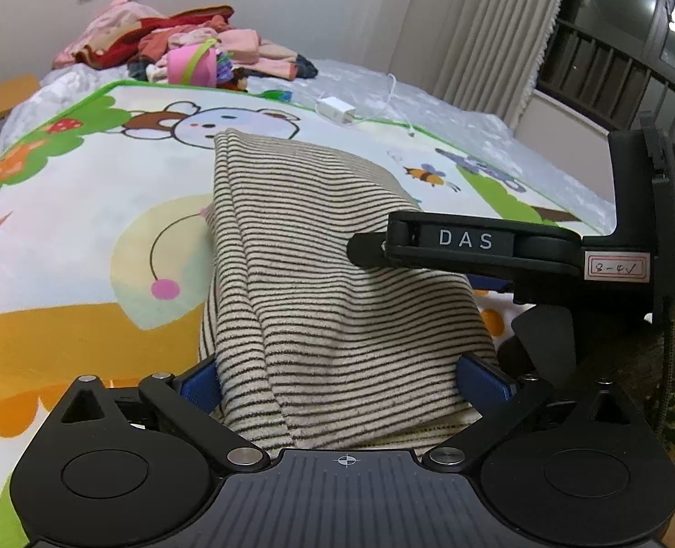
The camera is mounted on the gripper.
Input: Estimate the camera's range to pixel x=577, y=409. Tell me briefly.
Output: Around 0.068 m.
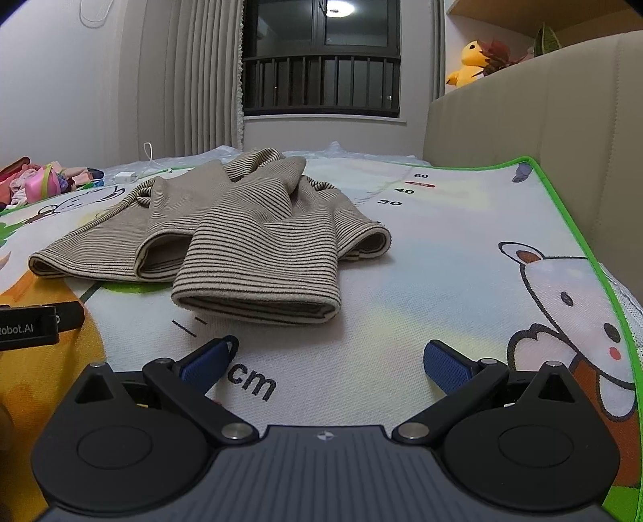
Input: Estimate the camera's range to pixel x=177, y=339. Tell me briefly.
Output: Around 0.142 m.
